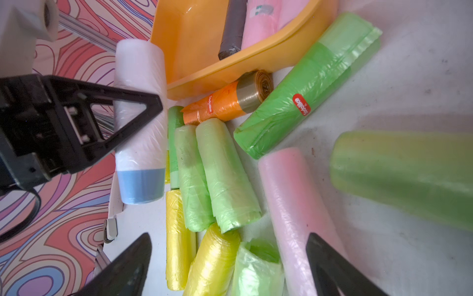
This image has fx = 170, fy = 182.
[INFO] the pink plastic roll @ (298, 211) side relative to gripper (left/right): right
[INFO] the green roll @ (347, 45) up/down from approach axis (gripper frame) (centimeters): up by 9.7
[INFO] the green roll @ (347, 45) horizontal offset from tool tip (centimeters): right by 9.7
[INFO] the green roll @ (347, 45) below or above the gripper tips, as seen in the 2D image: above
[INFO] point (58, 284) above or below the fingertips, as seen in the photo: below
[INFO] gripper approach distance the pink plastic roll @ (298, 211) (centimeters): 4.1
